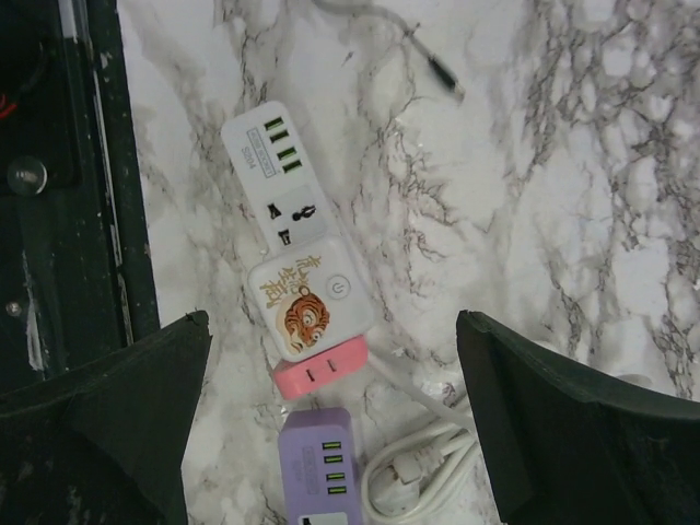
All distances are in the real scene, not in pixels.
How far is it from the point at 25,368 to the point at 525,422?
0.37 meters

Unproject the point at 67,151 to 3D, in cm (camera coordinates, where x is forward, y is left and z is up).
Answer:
(31.6, 21.3, 8.5)

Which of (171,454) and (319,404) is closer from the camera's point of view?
(171,454)

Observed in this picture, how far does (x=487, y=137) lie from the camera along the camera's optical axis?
311 millimetres

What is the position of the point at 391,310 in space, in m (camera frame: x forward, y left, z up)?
(0.317, -0.028, -0.033)

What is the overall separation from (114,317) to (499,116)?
1.067ft

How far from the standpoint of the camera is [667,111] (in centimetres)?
30.6

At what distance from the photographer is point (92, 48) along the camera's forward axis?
1.058ft

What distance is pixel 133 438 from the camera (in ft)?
0.32

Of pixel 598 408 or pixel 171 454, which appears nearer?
pixel 598 408

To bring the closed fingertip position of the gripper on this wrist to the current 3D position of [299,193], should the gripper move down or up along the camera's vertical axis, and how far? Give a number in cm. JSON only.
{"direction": "up", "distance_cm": 6.8}

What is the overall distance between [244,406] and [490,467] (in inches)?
9.61

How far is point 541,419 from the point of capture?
0.08m

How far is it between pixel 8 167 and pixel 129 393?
320 millimetres

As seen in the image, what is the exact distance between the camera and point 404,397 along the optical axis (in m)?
0.32

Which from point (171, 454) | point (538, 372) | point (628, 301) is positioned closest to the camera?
point (538, 372)

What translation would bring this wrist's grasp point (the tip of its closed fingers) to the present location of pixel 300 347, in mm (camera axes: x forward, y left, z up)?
(79, 22, -24)

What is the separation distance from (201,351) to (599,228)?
290mm

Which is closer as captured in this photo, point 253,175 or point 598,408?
point 598,408

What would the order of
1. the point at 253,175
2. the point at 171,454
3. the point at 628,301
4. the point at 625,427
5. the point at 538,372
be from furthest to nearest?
the point at 628,301 → the point at 253,175 → the point at 171,454 → the point at 538,372 → the point at 625,427

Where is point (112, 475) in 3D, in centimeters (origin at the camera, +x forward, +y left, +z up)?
(8.8, 5.0, -4.4)

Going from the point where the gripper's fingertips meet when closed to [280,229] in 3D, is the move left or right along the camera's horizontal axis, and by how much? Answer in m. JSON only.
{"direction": "left", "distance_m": 0.043}

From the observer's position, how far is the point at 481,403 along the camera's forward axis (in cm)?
12.3

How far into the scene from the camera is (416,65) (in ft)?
1.02

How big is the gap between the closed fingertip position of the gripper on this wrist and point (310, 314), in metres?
0.08

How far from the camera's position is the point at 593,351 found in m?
0.31

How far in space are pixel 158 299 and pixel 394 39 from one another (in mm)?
261
